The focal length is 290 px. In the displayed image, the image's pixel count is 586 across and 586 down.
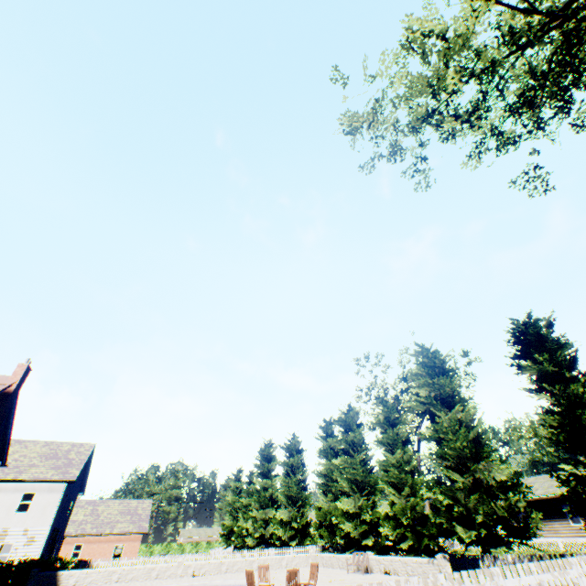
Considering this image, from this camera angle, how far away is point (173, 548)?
247ft

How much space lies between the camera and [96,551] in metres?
39.6

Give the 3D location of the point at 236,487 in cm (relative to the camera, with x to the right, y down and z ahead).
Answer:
(-1004, 3468, 5222)

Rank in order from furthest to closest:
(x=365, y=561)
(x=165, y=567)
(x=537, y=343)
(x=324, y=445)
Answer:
1. (x=324, y=445)
2. (x=165, y=567)
3. (x=365, y=561)
4. (x=537, y=343)

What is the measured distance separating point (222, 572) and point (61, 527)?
2050 cm

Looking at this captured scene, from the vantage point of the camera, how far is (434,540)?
19.5 metres

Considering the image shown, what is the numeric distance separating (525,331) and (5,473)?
143ft

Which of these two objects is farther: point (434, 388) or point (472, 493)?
point (434, 388)

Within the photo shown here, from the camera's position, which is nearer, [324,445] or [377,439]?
[377,439]

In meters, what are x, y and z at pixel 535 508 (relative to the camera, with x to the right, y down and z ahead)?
(25.80, 22.98, 31.22)

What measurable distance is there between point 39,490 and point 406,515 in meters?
32.0

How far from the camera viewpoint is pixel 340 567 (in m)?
21.8

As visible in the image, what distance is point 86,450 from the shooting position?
108 ft

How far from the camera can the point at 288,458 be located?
35938 millimetres

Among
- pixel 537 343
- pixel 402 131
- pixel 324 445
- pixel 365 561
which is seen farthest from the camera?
pixel 324 445

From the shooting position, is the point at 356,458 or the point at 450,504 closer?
the point at 450,504

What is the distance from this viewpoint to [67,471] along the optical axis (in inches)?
1146

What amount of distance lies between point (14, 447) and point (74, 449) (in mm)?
5402

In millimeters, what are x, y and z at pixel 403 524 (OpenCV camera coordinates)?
(7643, 16016, 20297)

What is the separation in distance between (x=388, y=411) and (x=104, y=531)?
44736 millimetres

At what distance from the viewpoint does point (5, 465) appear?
21.4m

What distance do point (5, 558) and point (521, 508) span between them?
46.8m

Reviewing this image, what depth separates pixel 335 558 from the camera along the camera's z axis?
22438mm
